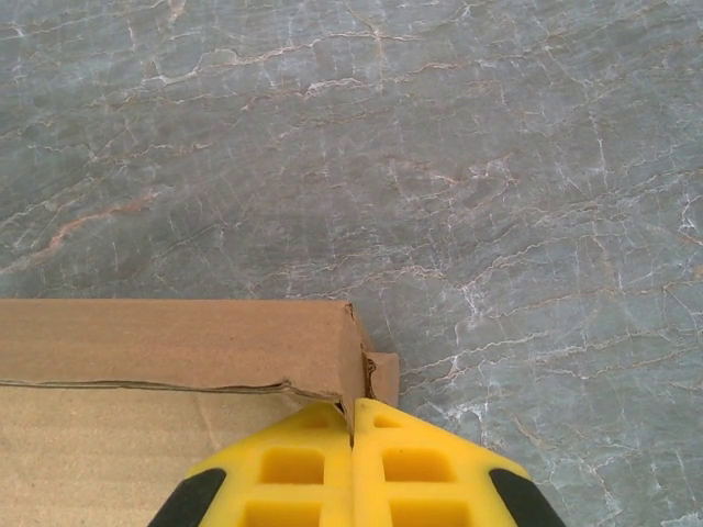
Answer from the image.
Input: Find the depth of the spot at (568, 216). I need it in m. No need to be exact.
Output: I'd say 0.28m.
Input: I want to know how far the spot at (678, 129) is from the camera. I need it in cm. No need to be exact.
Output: Depth: 28cm.
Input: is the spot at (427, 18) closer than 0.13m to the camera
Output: no
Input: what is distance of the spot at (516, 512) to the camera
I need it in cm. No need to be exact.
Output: The spot at (516, 512) sits about 5cm away.
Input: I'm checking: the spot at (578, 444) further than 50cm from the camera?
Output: no
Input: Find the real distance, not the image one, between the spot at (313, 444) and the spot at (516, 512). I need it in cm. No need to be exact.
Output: They're about 3cm apart.
